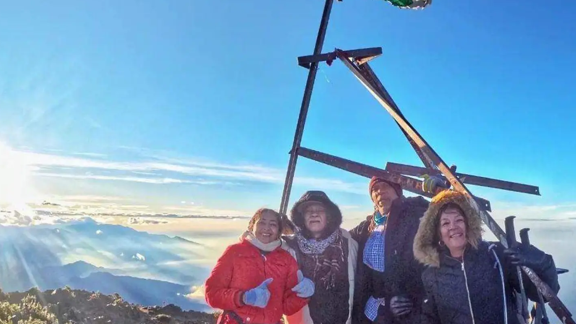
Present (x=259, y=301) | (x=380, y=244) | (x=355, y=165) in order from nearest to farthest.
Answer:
1. (x=259, y=301)
2. (x=380, y=244)
3. (x=355, y=165)

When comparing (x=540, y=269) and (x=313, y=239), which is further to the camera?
(x=313, y=239)

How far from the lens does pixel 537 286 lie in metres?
3.26

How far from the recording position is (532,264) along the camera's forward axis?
3174 mm

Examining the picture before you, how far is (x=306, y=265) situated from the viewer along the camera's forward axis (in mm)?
4381

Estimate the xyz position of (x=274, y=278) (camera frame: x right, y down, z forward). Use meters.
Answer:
(-0.14, 1.21, 4.06)

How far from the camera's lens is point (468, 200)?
362 centimetres

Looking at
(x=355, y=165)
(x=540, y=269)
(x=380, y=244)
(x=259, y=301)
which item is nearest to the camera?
(x=540, y=269)

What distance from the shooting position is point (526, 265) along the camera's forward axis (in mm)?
3176

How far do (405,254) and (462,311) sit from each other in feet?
3.25

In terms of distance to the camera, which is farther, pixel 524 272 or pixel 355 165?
pixel 355 165

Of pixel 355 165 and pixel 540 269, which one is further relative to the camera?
pixel 355 165

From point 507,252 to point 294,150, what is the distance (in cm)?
418

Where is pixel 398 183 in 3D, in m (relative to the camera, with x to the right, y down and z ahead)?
(1.51, 0.30, 5.41)

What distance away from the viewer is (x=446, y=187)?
5964mm

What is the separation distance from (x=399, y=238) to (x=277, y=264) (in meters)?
1.36

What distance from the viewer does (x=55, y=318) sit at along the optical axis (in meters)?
8.64

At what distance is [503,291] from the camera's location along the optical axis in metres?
3.20

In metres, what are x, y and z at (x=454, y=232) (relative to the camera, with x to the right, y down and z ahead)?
(1.47, 0.63, 3.48)

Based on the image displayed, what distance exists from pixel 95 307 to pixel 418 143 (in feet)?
34.4

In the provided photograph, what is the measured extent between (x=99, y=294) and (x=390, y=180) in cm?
1174

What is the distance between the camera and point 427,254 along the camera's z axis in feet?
11.6

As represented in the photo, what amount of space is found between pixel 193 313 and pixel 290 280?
11621 mm
